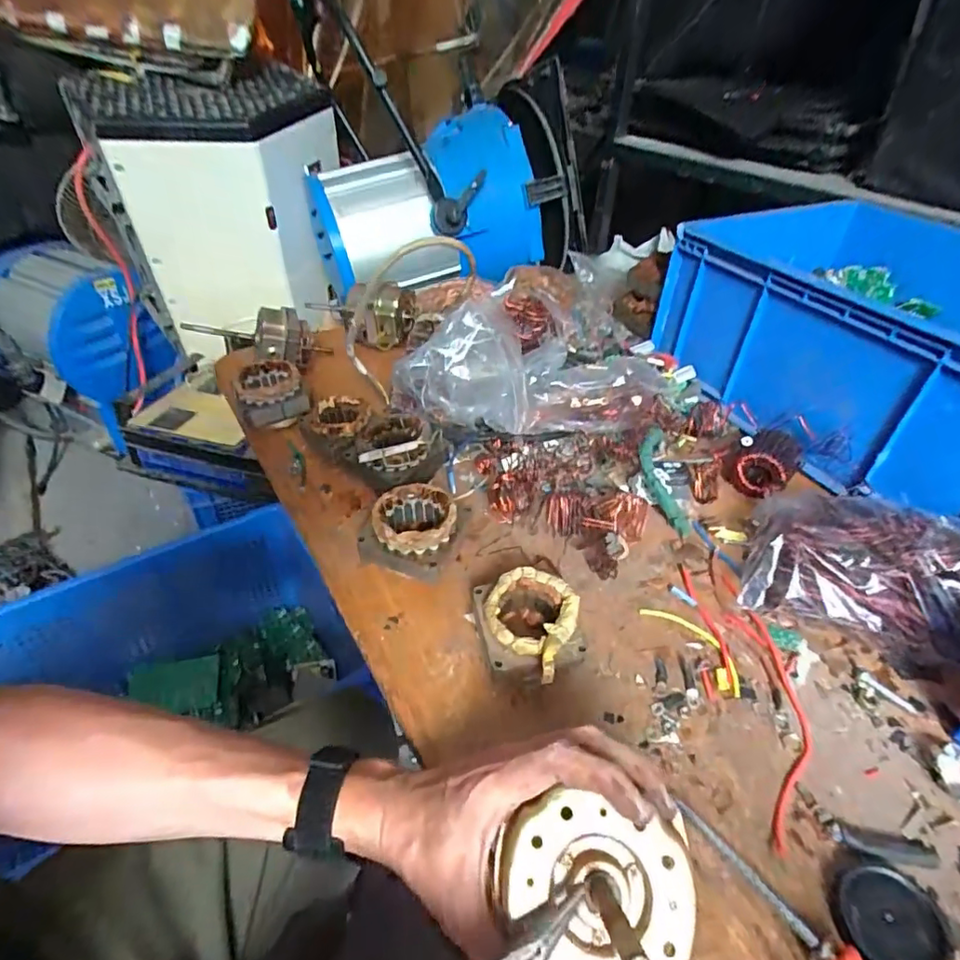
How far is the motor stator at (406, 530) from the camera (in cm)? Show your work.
Edge pixels: (434, 485), (392, 570)
Actual size ≈ 8.5 cm
Apparent size = √((434 − 392)² + (570 − 485)²) = 95 px
Focal length ≈ 550 px
Distance = focal length × actual size / apparent size = 550 × 8.5 / 95 = 49.2 cm
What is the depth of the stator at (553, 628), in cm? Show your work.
Edge pixels: (542, 569), (542, 684)
Actual size ≈ 8.7 cm
Apparent size = 684 − 569 = 115 px
Distance = focal length × actual size / apparent size = 550 × 8.7 / 115 = 41.6 cm
